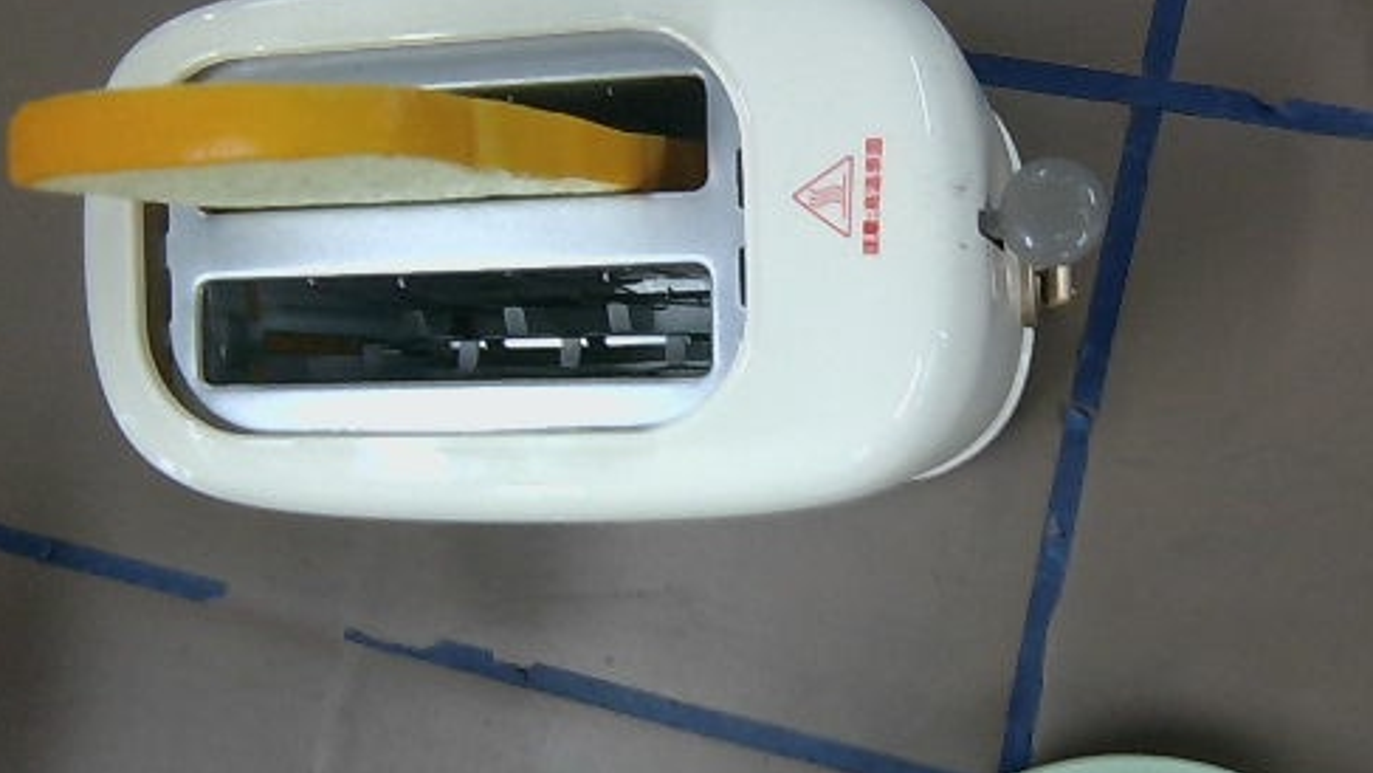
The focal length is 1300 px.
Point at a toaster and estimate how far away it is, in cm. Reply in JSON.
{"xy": [787, 331], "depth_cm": 28.5}
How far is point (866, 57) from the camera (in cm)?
28.0
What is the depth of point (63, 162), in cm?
23.7
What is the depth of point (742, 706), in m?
0.456
